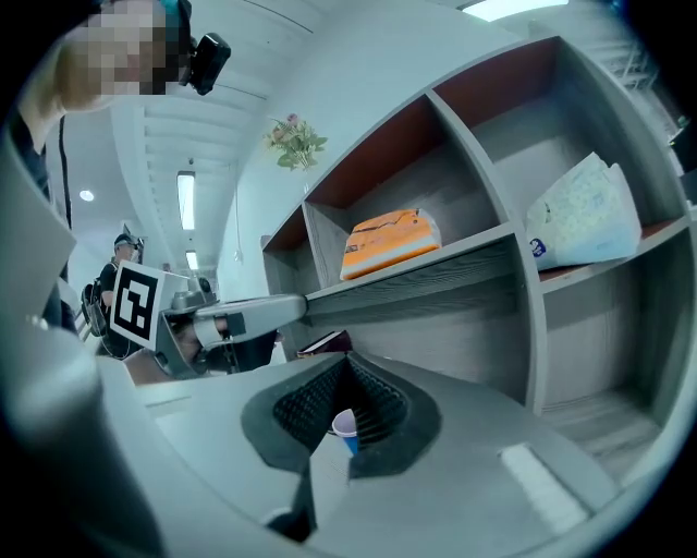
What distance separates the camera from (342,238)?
39.3 centimetres

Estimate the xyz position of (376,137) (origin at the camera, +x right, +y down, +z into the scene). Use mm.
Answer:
(42, -221, 217)

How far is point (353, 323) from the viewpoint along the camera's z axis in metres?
0.439

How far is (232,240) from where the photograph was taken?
1573 millimetres

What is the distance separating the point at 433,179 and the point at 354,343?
0.442 meters

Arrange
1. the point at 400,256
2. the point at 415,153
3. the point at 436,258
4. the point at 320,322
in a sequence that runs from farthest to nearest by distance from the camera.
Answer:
1. the point at 320,322
2. the point at 415,153
3. the point at 400,256
4. the point at 436,258

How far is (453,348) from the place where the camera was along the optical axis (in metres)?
0.272

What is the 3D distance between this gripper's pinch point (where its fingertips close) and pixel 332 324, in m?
0.405

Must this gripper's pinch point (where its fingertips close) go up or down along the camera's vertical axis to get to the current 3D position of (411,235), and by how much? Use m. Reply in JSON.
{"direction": "up", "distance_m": 0.108}

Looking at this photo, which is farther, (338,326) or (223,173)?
(223,173)

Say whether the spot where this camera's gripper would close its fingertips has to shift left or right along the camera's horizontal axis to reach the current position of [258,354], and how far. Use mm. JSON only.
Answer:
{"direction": "left", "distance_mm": 98}

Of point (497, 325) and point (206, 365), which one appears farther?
point (497, 325)

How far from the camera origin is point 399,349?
35.3 centimetres

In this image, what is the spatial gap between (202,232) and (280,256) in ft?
10.331

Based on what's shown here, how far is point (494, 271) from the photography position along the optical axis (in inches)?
8.44

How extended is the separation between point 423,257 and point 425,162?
228 millimetres

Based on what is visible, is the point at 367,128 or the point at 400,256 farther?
the point at 367,128

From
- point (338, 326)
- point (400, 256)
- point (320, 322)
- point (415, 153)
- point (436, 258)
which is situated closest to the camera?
point (436, 258)

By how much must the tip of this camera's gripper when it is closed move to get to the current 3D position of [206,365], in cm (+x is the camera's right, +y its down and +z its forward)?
(-13.2, 3.4, 1.1)

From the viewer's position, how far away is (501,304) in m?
0.213

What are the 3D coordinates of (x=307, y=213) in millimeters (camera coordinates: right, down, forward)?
(-92, -136, 337)

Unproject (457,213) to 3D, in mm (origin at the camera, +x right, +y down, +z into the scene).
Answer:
(191, -111, 251)

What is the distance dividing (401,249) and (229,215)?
90.13 inches

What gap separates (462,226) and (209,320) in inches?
14.41

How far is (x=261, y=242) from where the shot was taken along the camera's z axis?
0.547m

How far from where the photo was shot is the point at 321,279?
0.320 meters

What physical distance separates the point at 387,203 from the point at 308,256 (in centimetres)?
32.2
